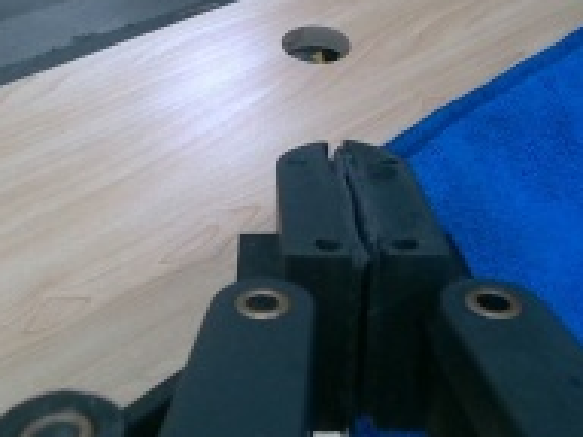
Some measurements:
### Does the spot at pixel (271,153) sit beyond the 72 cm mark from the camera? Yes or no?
No.

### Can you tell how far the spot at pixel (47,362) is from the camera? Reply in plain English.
The depth is 28.3 cm.

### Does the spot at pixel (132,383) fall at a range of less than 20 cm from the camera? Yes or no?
No.

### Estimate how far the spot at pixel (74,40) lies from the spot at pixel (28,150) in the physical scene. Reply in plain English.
That's roughly 122.6 cm.

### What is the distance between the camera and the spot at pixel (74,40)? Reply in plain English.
The camera is 148.7 cm from the spot at pixel (74,40).

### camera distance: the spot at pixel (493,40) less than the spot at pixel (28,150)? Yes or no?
No.

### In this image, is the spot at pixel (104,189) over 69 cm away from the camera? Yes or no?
No.

